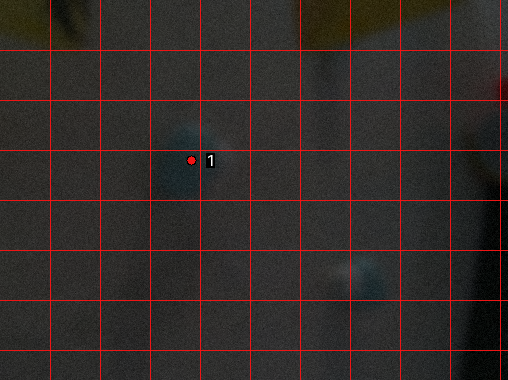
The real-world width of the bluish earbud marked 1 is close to 16 millimetres.
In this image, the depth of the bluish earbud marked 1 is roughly 129 millimetres.
